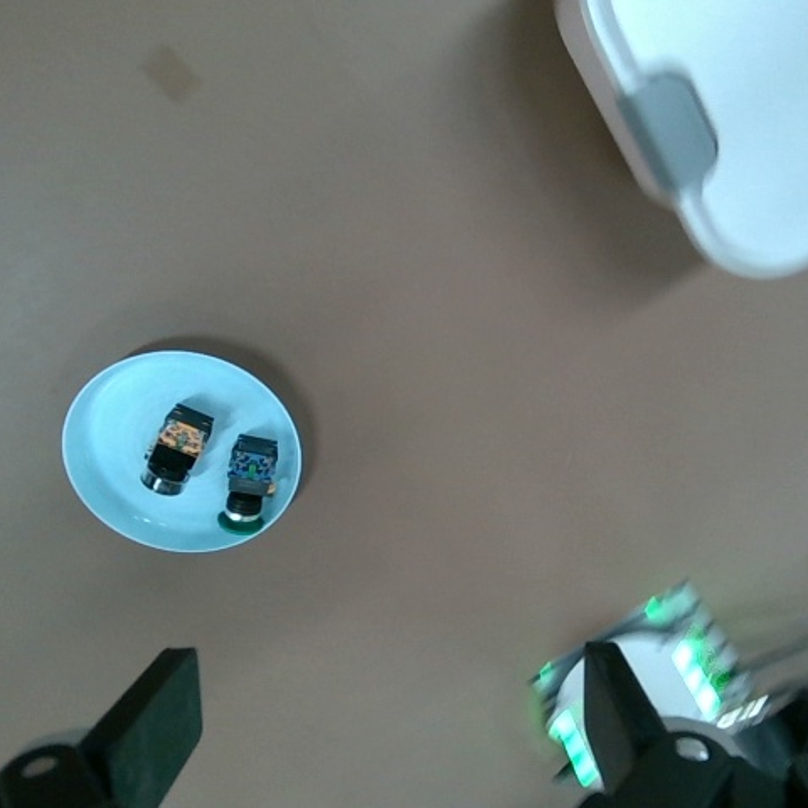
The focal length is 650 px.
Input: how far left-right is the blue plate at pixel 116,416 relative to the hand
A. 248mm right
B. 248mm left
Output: B
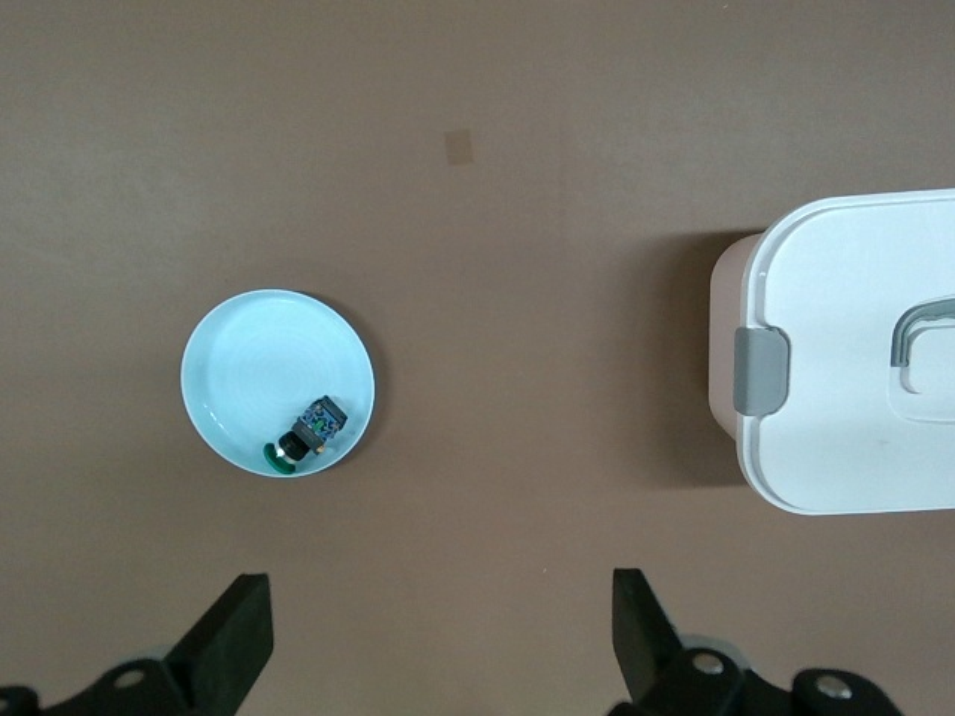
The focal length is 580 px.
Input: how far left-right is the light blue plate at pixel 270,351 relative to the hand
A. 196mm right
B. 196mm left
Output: B
